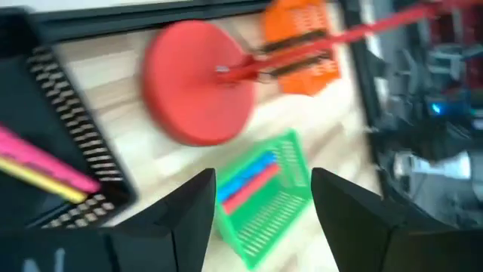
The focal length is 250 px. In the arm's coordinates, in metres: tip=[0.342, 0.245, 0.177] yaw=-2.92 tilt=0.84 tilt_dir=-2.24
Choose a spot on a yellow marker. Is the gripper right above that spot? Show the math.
Yellow marker: at (44, 179)
Where the gripper would land: (135, 176)
Gap right in the image: about -0.074 m
Gap up in the image: about -0.001 m
Image right, in the arm's axes = (cos(yaw), sin(yaw)) = (cos(-2.92), sin(-2.92)) = (-0.976, -0.220)
Image up, in the arm's axes = (-sin(yaw), cos(yaw)) = (0.220, -0.976)
Move = gap right * image right + gap up * image up = -0.074 * (-0.976, -0.220) + (-0.001) * (0.220, -0.976) = (0.072, 0.017) m
Goal = tip + move = (0.342, 0.245) + (0.072, 0.017) = (0.414, 0.262) m
Distance to move = sqrt(0.072^2 + 0.017^2) = 0.074 m
Lined up (within 0.02 m)? 0.074 >= 0.02, so no
